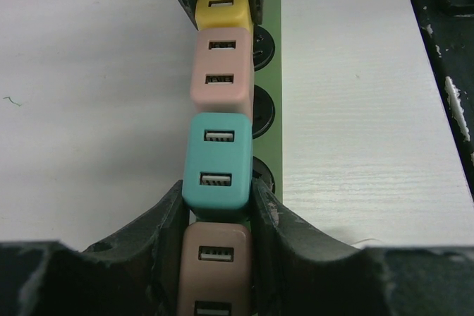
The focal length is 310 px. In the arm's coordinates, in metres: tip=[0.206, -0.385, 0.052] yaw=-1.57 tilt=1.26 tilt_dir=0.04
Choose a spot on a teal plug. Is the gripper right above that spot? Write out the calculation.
Teal plug: pixel (218, 169)
Where the gripper would land: (220, 185)
Offset right in the picture ~ 0.003 m
Offset up in the picture ~ -0.002 m
Picture right, in the arm's axes = (cos(yaw), sin(yaw)) = (cos(-1.57), sin(-1.57)) = (0.001, -1.000)
Picture up, in the arm's axes = (-sin(yaw), cos(yaw)) = (1.000, 0.001)
Move = offset right * picture right + offset up * picture up = 0.003 * (0.001, -1.000) + (-0.002) * (1.000, 0.001) = (-0.002, -0.003) m
New position = tip + move = (0.206, -0.385) + (-0.002, -0.003) = (0.204, -0.388) m
Length of the move = sqrt((-0.002)**2 + (-0.003)**2) = 0.004 m
Lined up (within 0.02 m)? 0.004 < 0.02, so yes
